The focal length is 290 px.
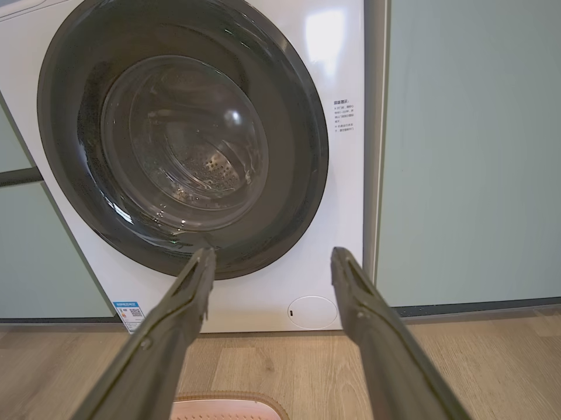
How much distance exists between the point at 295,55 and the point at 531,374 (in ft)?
2.465

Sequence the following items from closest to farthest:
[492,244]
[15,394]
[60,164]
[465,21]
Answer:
[465,21] → [60,164] → [492,244] → [15,394]

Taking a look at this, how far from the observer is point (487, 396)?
547 mm

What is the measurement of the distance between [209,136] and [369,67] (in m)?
0.284

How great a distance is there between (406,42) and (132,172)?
1.700ft

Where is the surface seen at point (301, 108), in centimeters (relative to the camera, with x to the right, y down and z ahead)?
(3.0, -15.3, 43.1)

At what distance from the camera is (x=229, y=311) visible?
0.682m

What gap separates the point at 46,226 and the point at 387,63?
0.750 meters

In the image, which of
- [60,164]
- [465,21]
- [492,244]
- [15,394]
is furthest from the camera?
[15,394]

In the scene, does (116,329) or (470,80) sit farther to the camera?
(116,329)

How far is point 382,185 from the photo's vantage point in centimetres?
53.4

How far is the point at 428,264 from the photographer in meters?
0.613

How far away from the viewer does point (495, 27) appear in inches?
16.36

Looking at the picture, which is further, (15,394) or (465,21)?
(15,394)

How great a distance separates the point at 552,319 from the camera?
0.675 meters

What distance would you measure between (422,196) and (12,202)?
2.760 feet

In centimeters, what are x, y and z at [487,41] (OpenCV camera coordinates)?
(30.8, -25.2, 42.4)

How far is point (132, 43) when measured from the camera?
1.369 ft

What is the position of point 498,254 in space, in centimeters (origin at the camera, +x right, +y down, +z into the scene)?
(44.5, 9.0, 59.6)

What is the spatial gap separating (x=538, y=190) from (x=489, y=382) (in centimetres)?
38.8

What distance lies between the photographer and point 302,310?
0.668 m

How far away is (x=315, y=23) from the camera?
0.411 meters

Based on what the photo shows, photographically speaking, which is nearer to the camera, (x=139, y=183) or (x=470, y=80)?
(x=470, y=80)
